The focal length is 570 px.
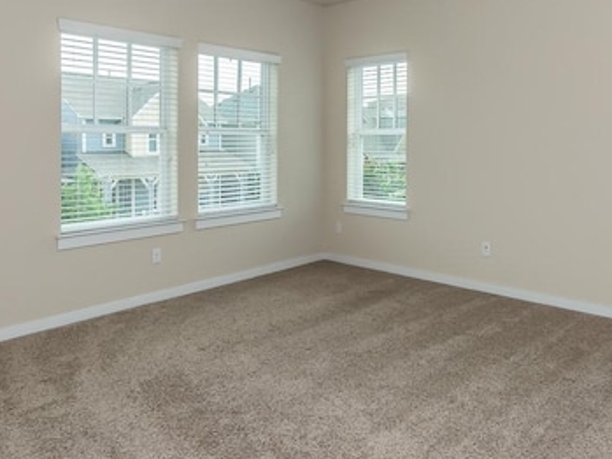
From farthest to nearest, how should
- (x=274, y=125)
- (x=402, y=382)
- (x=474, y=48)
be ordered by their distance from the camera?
1. (x=274, y=125)
2. (x=474, y=48)
3. (x=402, y=382)

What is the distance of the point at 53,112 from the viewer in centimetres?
419

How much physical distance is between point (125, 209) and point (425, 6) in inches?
127

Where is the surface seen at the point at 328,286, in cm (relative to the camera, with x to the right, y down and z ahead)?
(22, 52, 525)

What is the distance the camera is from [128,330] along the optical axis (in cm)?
421

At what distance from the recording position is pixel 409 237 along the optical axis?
5532 mm

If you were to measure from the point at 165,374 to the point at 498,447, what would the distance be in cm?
190

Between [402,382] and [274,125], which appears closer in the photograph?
[402,382]

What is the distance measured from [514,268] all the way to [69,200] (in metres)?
3.59

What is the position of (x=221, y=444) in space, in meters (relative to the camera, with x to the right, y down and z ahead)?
(-0.36, 0.94, 2.61)

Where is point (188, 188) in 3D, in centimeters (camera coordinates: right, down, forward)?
(-101, -37, 507)

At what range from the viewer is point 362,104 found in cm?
586

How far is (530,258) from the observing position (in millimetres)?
4599

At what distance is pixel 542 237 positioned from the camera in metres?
4.50

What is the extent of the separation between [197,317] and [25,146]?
1710mm

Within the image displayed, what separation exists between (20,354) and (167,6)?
2.87m

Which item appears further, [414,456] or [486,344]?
[486,344]

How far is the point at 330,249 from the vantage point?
6.34 m

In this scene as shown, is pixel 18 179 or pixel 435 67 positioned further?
pixel 435 67

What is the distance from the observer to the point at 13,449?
263cm

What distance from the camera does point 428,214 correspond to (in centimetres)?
533

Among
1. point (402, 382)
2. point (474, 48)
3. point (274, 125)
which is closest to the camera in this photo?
point (402, 382)

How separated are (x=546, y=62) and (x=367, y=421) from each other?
3203 millimetres
